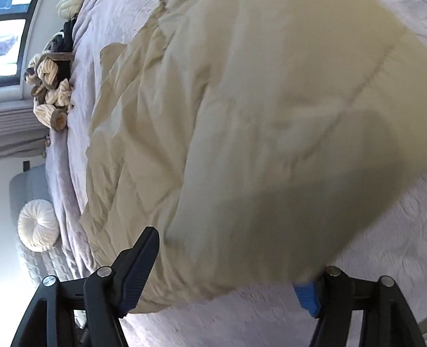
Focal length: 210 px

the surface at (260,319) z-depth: 18.8 cm
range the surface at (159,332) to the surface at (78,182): 64.0 cm
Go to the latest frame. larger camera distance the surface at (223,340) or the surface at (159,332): the surface at (159,332)
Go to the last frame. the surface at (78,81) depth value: 58.7 cm
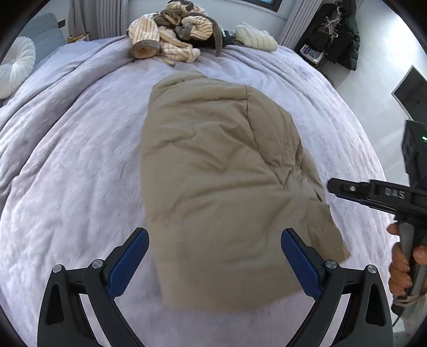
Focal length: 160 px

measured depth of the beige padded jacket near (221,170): 16.6 cm
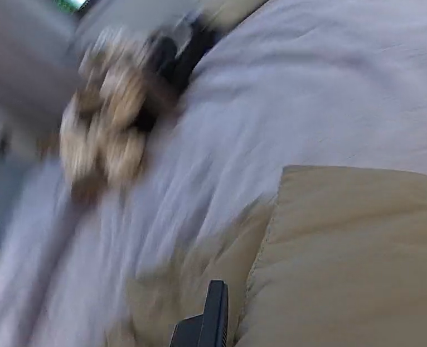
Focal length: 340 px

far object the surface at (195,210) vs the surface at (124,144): the surface at (124,144)
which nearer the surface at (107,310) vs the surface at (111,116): the surface at (107,310)
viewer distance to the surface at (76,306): 66.1 cm
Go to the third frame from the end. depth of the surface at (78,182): 71.8 cm
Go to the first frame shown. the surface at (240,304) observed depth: 20.8 cm
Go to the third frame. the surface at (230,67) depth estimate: 70.7 cm
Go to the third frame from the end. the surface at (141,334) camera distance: 56.8 cm
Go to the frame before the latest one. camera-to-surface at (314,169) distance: 28.0 cm
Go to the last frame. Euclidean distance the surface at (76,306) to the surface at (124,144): 38.1 cm
